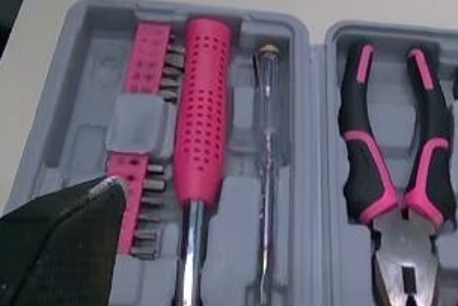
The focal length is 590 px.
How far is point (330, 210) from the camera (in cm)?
24.9
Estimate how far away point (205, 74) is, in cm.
28.0
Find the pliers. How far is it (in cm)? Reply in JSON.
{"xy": [406, 222], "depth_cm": 25.2}
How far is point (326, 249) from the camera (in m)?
0.241
